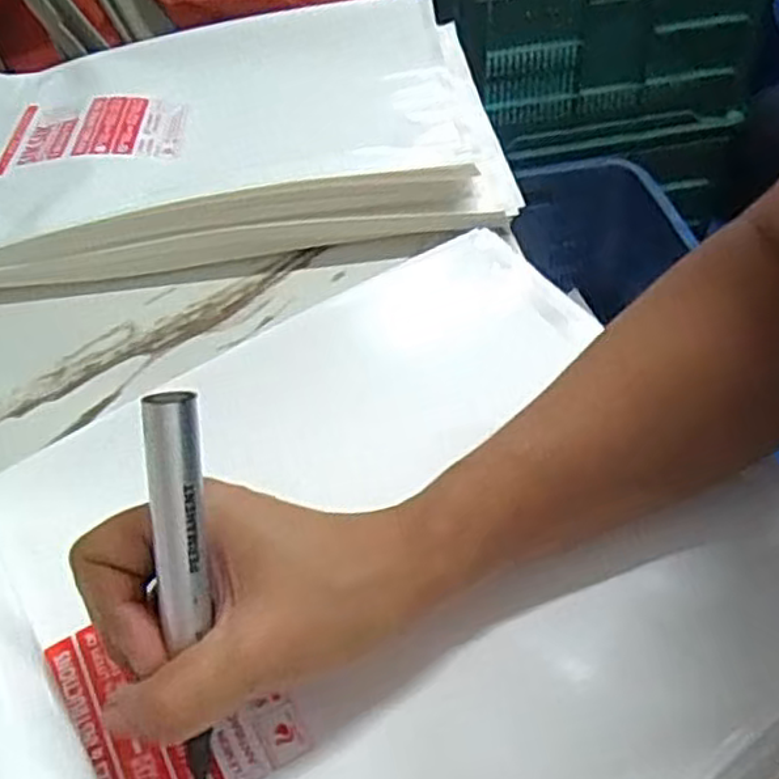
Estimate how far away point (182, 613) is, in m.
0.251
